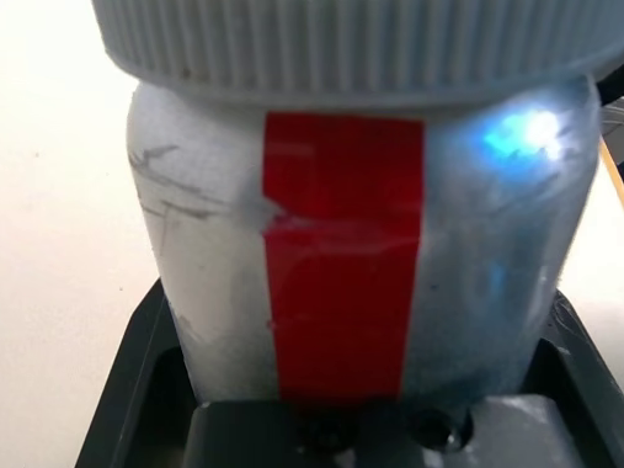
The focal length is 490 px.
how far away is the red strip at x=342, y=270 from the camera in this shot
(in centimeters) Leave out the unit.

5.6

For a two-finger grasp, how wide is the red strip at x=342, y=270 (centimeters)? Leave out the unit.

1.7

